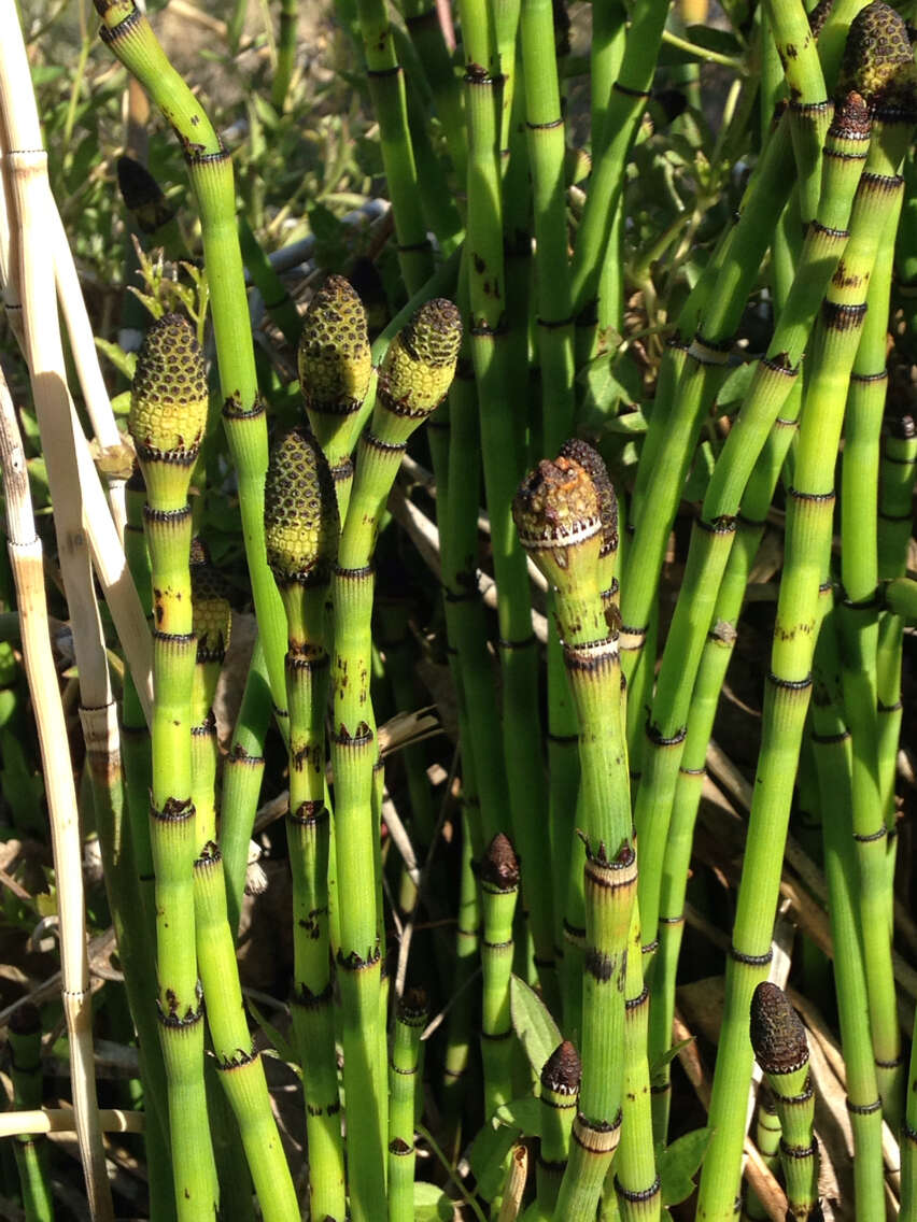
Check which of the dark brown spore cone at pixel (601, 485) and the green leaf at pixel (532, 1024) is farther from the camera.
the green leaf
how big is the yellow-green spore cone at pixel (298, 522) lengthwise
approximately 0.032 m
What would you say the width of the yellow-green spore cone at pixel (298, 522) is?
approximately 0.011 m
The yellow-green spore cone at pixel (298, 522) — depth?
approximately 0.296 m
